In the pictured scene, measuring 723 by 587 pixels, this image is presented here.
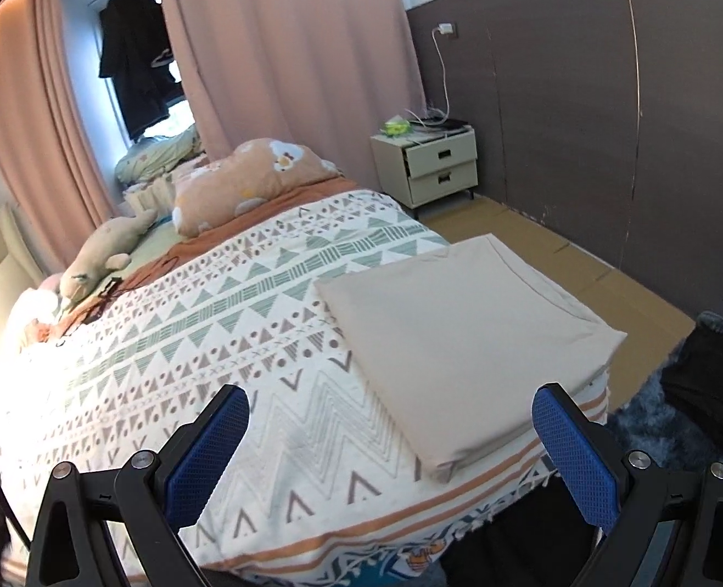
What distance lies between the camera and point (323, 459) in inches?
16.33

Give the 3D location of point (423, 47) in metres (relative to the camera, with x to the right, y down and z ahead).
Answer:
(0.327, -1.424, 1.559)

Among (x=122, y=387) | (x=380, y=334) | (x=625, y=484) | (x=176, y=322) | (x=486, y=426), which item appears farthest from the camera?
(x=176, y=322)

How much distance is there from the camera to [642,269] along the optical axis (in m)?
0.97

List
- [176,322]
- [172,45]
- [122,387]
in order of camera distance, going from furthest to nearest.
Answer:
[172,45]
[176,322]
[122,387]

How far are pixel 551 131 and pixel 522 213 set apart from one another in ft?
1.66

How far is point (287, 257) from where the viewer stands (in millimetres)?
870

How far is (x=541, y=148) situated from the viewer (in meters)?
1.23

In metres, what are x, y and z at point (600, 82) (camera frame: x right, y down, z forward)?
(0.802, -0.731, 0.775)

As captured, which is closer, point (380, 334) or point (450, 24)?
point (380, 334)

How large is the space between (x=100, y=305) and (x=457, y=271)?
4.215ft

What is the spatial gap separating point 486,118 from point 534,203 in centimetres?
49.2

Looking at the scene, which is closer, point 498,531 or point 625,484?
point 625,484

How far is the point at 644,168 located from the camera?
2.577 feet

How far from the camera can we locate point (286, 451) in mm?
430

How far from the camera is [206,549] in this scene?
32.3 cm

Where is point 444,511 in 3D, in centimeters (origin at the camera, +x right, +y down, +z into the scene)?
(9.9, 27.6, 35.6)

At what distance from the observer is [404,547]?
40.2 centimetres

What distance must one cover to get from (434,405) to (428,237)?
1.618ft

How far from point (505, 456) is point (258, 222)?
3.362 ft

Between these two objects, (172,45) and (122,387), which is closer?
(122,387)

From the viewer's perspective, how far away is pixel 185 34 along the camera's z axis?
1.16 m

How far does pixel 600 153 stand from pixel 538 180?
0.39 metres
